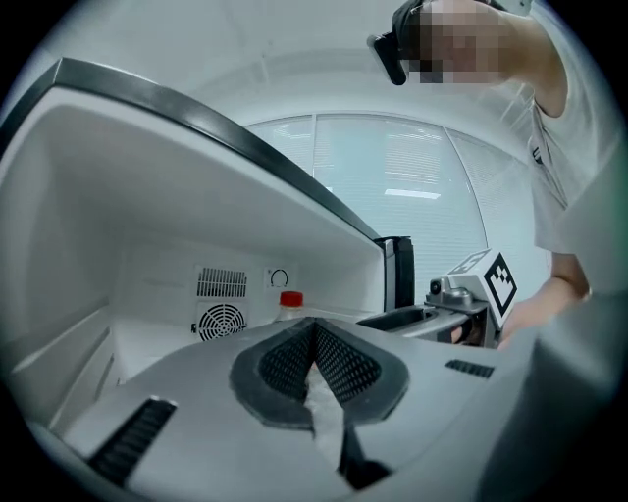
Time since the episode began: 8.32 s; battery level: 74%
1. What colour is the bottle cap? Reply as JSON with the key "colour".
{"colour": "red"}
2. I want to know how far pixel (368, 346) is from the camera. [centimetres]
6.5 centimetres
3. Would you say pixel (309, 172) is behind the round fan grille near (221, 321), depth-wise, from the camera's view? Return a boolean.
true
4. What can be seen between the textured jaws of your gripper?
A pale, whitish strip of something I can't identify for sure is visible between my jaws.
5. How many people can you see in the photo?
There is one person in view.
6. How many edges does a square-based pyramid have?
Eight edges
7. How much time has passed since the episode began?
8.32 s have passed since the episode began.
